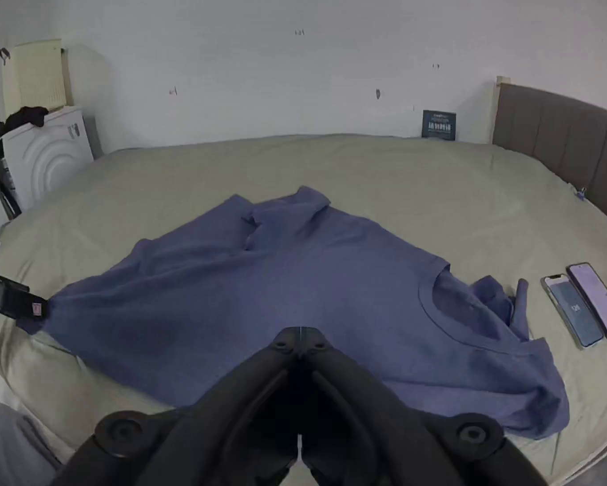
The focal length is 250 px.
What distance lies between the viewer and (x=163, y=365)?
20.3 cm

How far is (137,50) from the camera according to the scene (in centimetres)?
84.7

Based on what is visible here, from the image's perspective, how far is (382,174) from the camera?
1.976ft

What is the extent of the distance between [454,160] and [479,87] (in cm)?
62.0

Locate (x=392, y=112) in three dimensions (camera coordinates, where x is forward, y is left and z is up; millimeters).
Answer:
(997, -409, 587)

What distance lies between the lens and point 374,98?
97.0cm

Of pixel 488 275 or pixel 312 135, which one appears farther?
pixel 312 135

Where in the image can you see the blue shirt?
(292, 293)

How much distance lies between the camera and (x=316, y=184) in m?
0.570

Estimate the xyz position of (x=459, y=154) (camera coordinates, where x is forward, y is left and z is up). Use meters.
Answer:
(0.735, -0.545, 0.296)

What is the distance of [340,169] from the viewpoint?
0.639 m

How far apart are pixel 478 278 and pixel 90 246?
69.8 centimetres

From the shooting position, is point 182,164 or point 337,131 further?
point 337,131

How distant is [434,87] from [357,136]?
0.471 m

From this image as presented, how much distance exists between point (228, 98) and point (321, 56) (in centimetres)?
46.9

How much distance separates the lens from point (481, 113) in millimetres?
930

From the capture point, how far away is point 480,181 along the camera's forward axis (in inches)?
21.60

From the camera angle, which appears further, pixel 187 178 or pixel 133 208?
pixel 187 178
